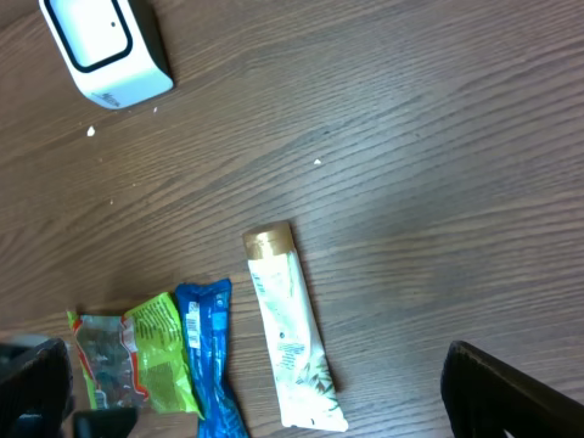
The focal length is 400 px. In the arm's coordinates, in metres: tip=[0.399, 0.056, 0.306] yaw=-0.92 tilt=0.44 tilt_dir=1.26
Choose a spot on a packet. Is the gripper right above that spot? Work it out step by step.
Packet: pixel (310, 409)
Going straight down, the gripper lands at: (337, 232)
Gap right in the picture ≈ -0.019 m
Gap up in the picture ≈ -0.170 m
Picture right, in the arm's axes = (cos(yaw), sin(yaw)) = (cos(-0.92), sin(-0.92)) = (0.606, -0.796)
Picture up, in the arm's axes = (-sin(yaw), cos(yaw)) = (0.796, 0.606)
Move = gap right · picture right + gap up · picture up = -0.019 · (0.606, -0.796) + (-0.170) · (0.796, 0.606) = (-0.147, -0.088) m
Target = tip + move = (0.399, 0.056) + (-0.147, -0.088) = (0.252, -0.032) m
Distance to move = √((-0.147)² + (-0.088)²) = 0.171 m
Lined up (within 0.02 m)? 0.171 ≥ 0.02, so no
